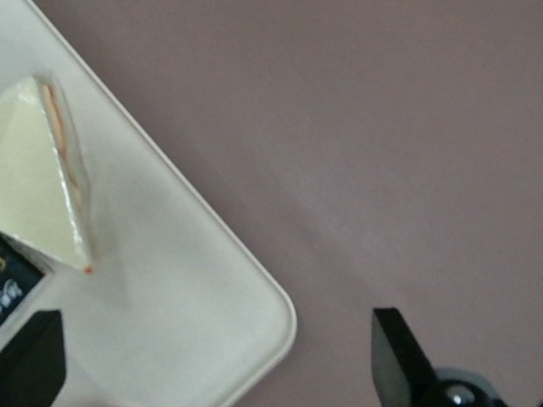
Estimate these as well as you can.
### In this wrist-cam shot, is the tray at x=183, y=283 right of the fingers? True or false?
false

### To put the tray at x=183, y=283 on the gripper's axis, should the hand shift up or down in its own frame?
down

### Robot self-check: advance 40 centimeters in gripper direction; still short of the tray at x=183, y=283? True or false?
false

